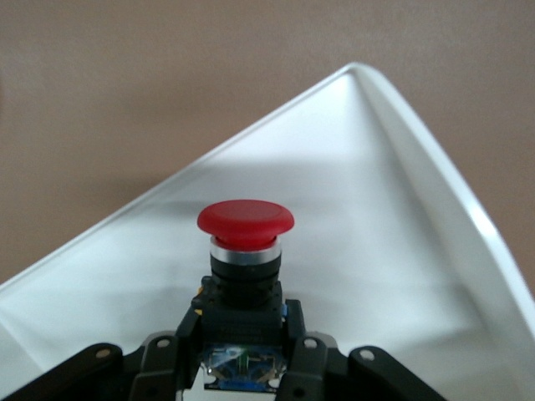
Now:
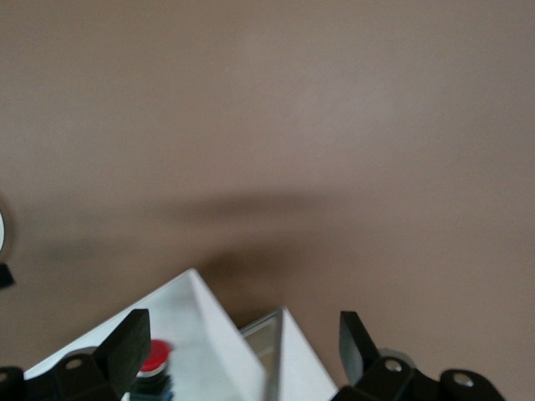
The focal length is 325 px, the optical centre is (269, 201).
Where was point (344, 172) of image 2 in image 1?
out of view
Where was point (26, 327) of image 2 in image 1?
[24, 238]
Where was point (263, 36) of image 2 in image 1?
out of view
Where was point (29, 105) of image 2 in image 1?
out of view
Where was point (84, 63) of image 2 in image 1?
out of view
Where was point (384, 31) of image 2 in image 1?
out of view
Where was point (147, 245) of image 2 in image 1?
[203, 114]
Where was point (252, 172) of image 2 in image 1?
out of view
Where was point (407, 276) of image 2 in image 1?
out of view
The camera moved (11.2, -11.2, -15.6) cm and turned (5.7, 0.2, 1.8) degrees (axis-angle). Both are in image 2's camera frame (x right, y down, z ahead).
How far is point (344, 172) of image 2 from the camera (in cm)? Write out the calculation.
Match in image 1: out of view, so can't triangulate
Estimated depth ≈ 43.2 cm
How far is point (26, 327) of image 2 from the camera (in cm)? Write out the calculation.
Match in image 1: (24, 238)
Lens distortion: small
With the camera's turn undone = (24, 238) rotated by (-5.7, -0.2, -1.8) degrees = (20, 279)
Disparity in y = 279 − 327 = -48 px
Pixels from centre = 279 − 201 = 78 px
Depth = (focal length × move down − pixels from centre × move ahead) ÷ disparity = (325 × (-11.2) − 78 × (-15.6)) ÷ (-48) = (-3640 − (-1216.8)) ÷ (-48) = -2423.2 ÷ (-48) = 50.5 cm
